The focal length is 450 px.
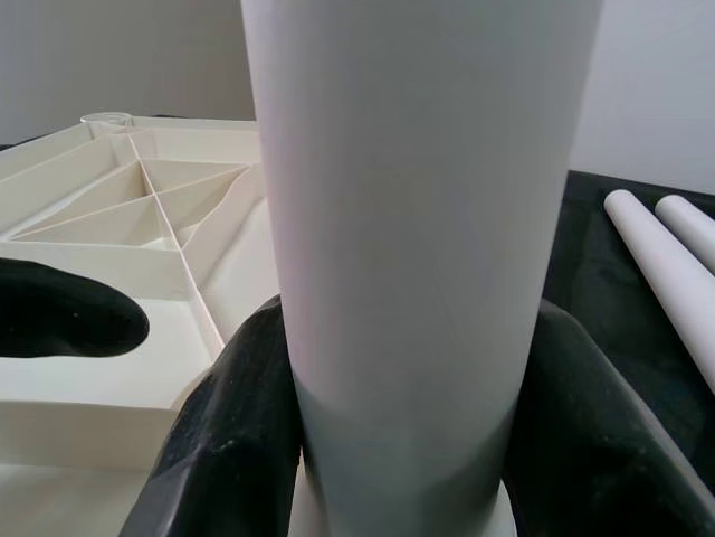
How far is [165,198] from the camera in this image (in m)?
0.317

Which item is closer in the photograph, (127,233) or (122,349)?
(122,349)

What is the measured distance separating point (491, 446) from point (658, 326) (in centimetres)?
21.4

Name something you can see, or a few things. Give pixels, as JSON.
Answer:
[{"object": "tube", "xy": [420, 224]}]

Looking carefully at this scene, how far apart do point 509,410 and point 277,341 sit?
0.035 meters

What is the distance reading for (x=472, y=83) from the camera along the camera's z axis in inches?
1.87

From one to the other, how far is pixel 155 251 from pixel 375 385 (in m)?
0.213

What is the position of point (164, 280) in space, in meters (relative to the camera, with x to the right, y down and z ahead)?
(-0.099, 0.008, 0.230)

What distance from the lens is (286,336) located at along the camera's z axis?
2.53 inches

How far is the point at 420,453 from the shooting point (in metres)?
0.060

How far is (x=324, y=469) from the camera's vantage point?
2.66 inches

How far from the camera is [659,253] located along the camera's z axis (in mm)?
255

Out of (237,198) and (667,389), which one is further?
(237,198)

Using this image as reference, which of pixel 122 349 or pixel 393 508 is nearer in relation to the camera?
pixel 393 508

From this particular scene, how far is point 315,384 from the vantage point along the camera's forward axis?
0.199 feet

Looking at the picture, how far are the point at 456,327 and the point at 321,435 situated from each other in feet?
0.087

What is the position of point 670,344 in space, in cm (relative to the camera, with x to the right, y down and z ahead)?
(15.2, 3.9, 21.6)

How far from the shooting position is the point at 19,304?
10.4 cm
